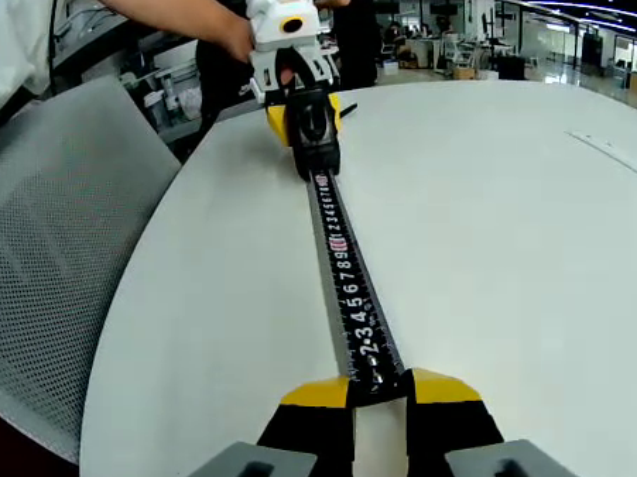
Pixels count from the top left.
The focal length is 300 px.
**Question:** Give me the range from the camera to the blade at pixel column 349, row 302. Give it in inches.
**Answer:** Approximately 6.0 inches.

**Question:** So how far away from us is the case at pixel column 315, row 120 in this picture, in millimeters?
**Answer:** Close to 264 millimeters.

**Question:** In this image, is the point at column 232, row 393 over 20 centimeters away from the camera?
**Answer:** No

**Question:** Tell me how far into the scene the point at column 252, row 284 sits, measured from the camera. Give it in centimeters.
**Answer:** The depth is 19.4 centimeters.

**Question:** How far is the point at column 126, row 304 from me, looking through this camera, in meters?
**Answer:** Close to 0.203 meters.

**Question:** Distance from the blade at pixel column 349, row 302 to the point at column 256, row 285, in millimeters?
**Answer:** About 70 millimeters.

